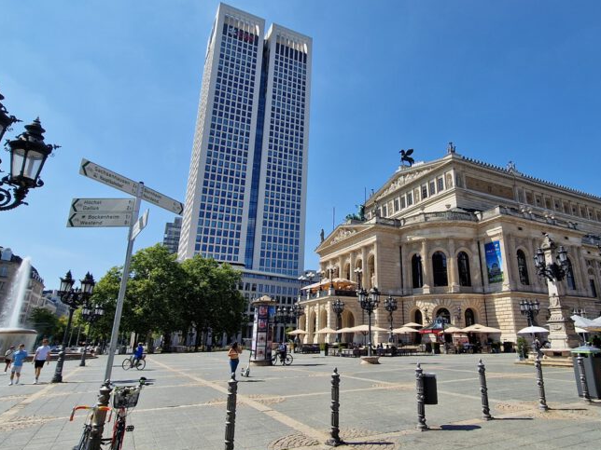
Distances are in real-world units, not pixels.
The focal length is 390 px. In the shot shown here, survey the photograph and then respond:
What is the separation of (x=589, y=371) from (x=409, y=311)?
3152 centimetres

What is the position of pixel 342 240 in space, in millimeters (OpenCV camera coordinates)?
(5405, 1921, 47656)

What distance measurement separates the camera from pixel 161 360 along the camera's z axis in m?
33.7

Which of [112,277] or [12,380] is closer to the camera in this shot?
[12,380]

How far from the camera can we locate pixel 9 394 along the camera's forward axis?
13967 mm

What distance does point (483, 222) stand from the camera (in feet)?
126

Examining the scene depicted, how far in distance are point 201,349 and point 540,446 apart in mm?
50923

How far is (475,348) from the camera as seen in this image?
33335mm

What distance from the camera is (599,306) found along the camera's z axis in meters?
41.9

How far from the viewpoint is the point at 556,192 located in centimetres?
5372

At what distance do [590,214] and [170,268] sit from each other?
61.8 meters

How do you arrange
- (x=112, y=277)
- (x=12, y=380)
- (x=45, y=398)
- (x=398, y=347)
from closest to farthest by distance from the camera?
(x=45, y=398) < (x=12, y=380) < (x=398, y=347) < (x=112, y=277)

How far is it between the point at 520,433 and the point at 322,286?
3571 cm

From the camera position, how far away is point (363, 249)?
143ft

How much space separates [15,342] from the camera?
3334cm

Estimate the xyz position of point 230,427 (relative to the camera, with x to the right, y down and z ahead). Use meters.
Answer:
(-0.90, 2.79, 5.73)

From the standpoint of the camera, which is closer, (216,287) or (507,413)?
(507,413)

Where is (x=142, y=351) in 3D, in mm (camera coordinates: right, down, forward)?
(-8459, 6967, 23404)

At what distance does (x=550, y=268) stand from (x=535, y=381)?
6790mm

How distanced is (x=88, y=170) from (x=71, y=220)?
70cm

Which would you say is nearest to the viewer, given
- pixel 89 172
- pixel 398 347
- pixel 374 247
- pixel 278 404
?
pixel 89 172

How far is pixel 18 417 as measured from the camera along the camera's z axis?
9.65 meters

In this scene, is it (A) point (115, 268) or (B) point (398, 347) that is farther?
(A) point (115, 268)
